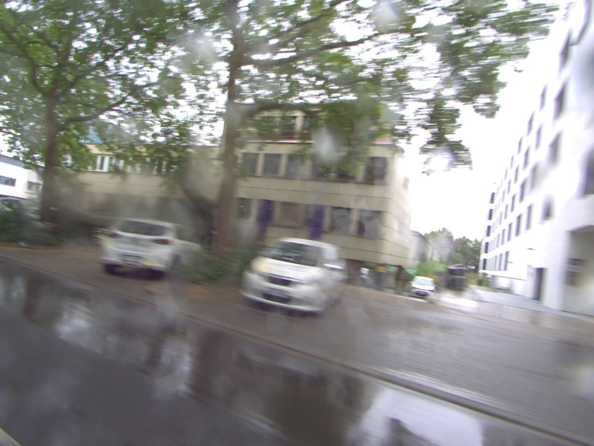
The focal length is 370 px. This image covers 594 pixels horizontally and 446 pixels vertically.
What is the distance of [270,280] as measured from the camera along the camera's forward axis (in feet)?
23.9

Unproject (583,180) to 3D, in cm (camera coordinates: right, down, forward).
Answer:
(1273, -184, 1658)

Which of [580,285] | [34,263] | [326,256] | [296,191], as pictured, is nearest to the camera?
[326,256]

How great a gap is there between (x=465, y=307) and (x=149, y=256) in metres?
11.1

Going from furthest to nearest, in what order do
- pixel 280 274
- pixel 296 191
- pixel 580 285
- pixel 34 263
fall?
pixel 296 191, pixel 580 285, pixel 34 263, pixel 280 274

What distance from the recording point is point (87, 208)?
14.8 meters

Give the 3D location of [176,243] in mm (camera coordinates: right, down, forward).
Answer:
(-3017, 492, 9105)

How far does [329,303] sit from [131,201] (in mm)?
24336

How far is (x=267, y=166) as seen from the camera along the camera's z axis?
2678 cm

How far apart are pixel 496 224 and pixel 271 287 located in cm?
6248

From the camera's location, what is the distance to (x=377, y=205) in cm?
1985

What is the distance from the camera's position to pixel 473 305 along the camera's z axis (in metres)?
14.5

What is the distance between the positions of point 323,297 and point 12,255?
339 inches

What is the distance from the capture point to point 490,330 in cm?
867

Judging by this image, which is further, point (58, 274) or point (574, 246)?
point (574, 246)

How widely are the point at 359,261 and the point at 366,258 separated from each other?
42 cm

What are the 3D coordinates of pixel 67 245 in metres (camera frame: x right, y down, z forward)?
(-8.43, 0.79, 13.29)

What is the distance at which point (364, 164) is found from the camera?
669 inches

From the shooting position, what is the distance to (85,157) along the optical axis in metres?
19.7

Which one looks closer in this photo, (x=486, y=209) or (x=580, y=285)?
(x=580, y=285)

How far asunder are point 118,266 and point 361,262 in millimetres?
13583

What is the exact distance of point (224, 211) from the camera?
9543 mm

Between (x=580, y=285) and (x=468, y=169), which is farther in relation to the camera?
(x=580, y=285)
